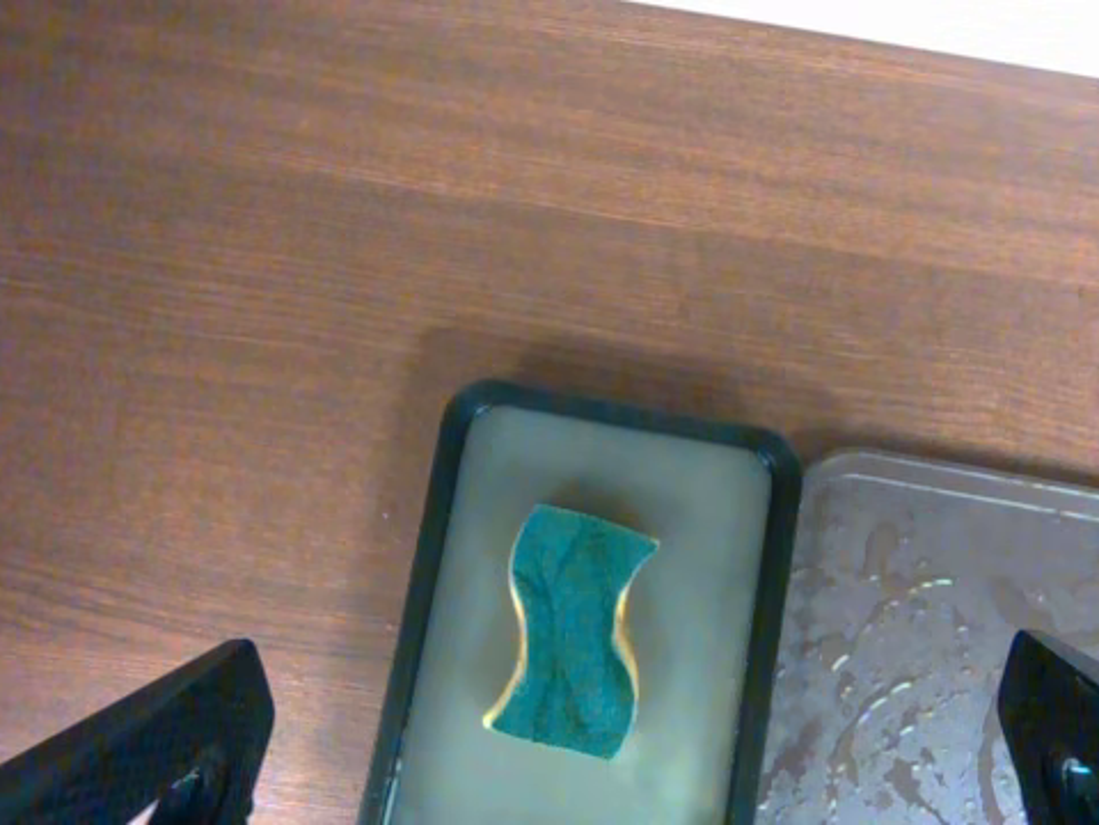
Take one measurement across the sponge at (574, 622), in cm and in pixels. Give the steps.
Physical span ~ 11.4 cm
Edge pixels: (554, 745), (593, 517)
Span in pixels = sqrt((593 - 554)**2 + (745 - 517)**2) = 231 px
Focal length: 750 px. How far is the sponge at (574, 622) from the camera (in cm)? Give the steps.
Depth = focal length * physical span / span in pixels = 750 * 11.4 / 231 = 37.0 cm
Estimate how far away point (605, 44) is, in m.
0.479
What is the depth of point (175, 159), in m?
0.445
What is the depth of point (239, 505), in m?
0.408
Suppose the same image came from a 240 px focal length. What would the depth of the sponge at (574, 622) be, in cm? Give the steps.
Depth = focal length * physical span / span in pixels = 240 * 11.4 / 231 = 11.8 cm
